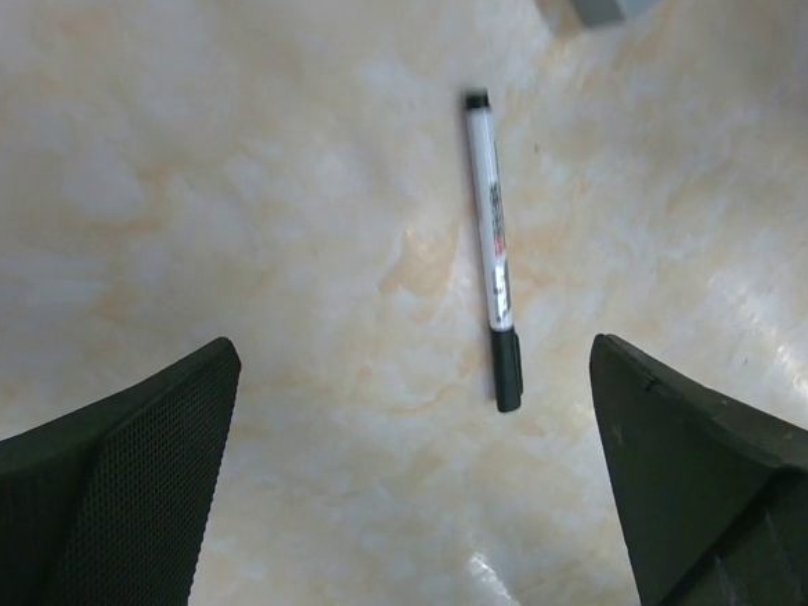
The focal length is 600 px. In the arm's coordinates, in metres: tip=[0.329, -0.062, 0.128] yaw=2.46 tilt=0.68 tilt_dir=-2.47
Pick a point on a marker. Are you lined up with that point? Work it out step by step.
Marker: pixel (480, 121)
Spot straight below the gripper: (370, 269)
Offset right in the picture ~ 0.044 m
Offset up in the picture ~ 0.060 m
Picture right, in the arm's axes = (cos(yaw), sin(yaw)) = (cos(2.46), sin(2.46)) = (-0.777, 0.630)
Picture up, in the arm's axes = (-sin(yaw), cos(yaw)) = (-0.630, -0.777)
Move = offset right * picture right + offset up * picture up = 0.044 * (-0.777, 0.630) + 0.060 * (-0.630, -0.777) = (-0.072, -0.019) m
New position = tip + move = (0.329, -0.062) + (-0.072, -0.019) = (0.257, -0.081) m
Distance to move = sqrt((-0.072)**2 + (-0.019)**2) = 0.074 m
Lined up (within 0.02 m)? 0.074 >= 0.02, so no
